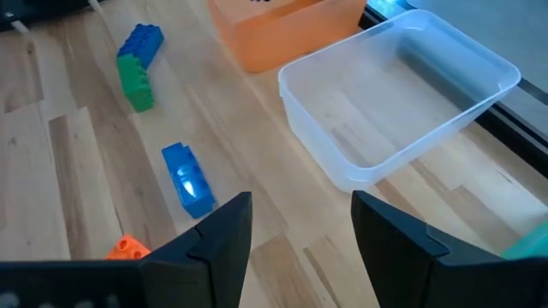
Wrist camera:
> I want to touch the green block at pixel (134, 77). How should I move, in my own frame, in metres? Answer in JSON. Count left and down and forward as positive.
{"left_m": 0.172, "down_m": -0.029, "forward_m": 0.218}
> What distance is the blue block at pixel (197, 198) from the robot's fingertips, in metres? Answer in JSON.
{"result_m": 0.145}
> Is the gripper lined up with the orange bin at pixel (272, 30) to within 0.03 m? Answer in JSON.
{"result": false}
> how much further forward from the gripper tips to the orange bin at pixel (272, 30)
Use metres. Answer in JSON.
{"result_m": 0.232}
